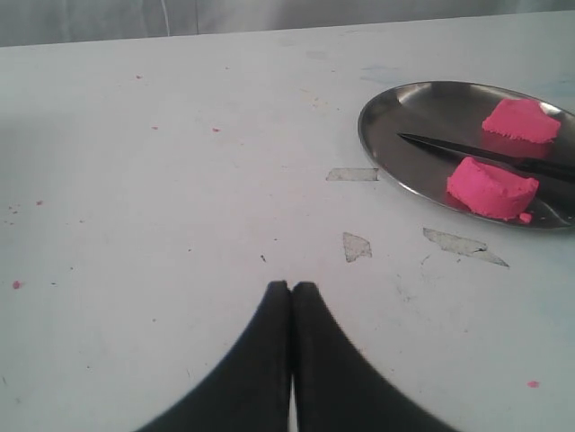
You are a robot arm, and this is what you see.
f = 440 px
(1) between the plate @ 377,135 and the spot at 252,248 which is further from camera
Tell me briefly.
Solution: The more distant is the plate @ 377,135.
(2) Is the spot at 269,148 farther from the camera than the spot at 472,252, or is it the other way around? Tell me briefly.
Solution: It's the spot at 269,148.
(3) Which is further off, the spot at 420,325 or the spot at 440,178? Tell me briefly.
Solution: The spot at 440,178 is further.
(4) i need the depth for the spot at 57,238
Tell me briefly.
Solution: It's 33.9 cm away.
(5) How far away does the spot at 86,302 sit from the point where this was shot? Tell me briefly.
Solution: Roughly 29.4 cm from the viewpoint.
